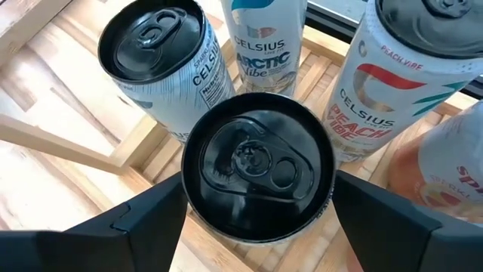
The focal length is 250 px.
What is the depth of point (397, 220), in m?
0.067
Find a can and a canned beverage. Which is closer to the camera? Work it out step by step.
Can: pixel (161, 60), depth ≈ 11.4 cm
Canned beverage: pixel (259, 169), depth ≈ 8.8 cm
Comparison: 8.8 < 11.4
Closer: canned beverage
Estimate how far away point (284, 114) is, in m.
0.097
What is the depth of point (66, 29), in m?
0.360
